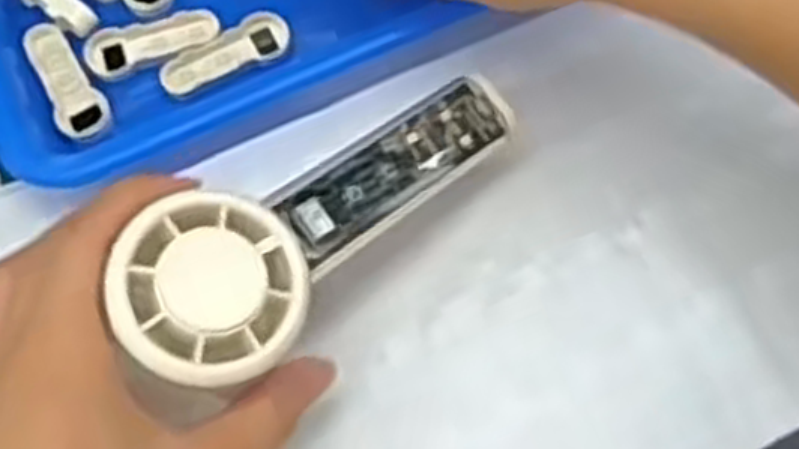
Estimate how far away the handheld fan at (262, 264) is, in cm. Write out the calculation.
Endpoints: (125, 367), (483, 78)
True size ≈ 14.7 cm
Size in pixels = sqrt((483 - 125)^2 + (367 - 78)^2) = 460 px
Focal length ≈ 1170 px
Distance from the camera = focal length * true size / size in pixels = 1170 * 14.7 / 460 = 37.4 cm
